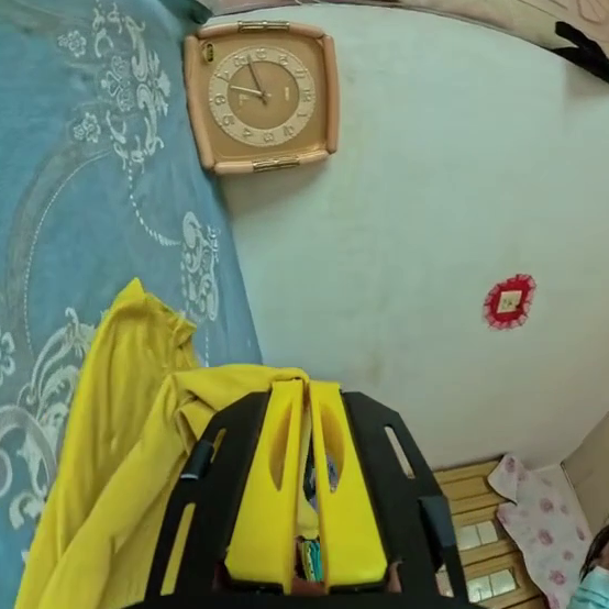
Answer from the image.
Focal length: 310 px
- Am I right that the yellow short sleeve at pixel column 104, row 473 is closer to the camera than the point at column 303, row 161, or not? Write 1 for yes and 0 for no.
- 1
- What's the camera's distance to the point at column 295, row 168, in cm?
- roughly 94.1 cm
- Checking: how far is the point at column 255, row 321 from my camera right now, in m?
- roughly 1.219 m
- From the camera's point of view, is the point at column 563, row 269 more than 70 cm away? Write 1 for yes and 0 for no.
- 1
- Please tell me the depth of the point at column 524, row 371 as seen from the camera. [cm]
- roughly 148.4 cm
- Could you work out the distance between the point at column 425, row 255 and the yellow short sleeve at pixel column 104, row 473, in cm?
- roughly 116.0 cm
